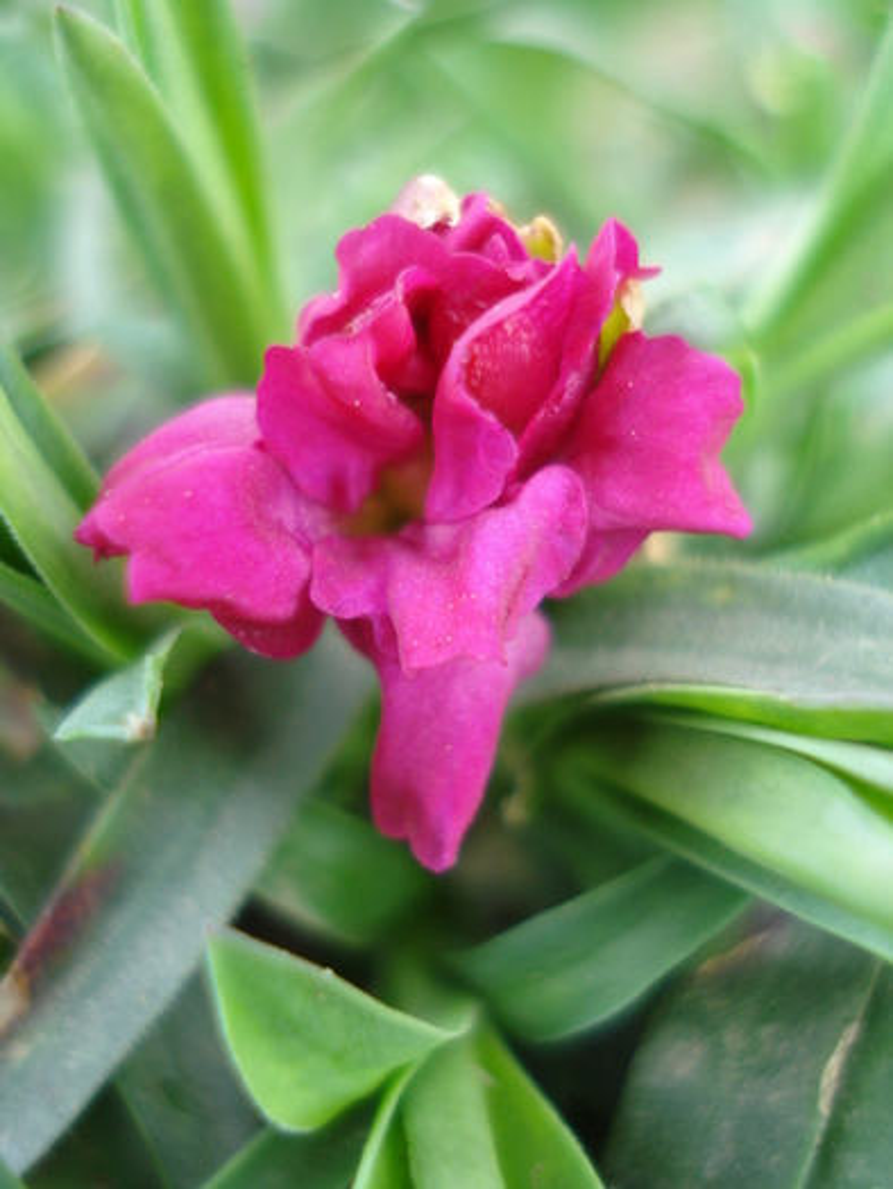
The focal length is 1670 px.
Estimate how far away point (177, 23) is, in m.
0.117
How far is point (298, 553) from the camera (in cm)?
10.1
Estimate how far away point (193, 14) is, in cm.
11.8
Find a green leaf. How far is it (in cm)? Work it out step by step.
Location: (166, 200)
Edge pixels: (66, 10), (252, 386)
Size in pixels = sqrt((252 - 66)**2 + (386 - 10)**2) = 419 px
True size ~ 3.0 cm
Distance from the camera = focal length * true size / size in pixels = 1670 * 3.0 / 419 = 12.0 cm
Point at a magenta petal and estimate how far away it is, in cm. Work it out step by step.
Location: (458, 574)
Edge pixels: (332, 614), (585, 526)
Size in pixels = sqrt((585 - 332)**2 + (614 - 526)**2) = 268 px
True size ~ 1.6 cm
Distance from the camera = focal length * true size / size in pixels = 1670 * 1.6 / 268 = 10.0 cm
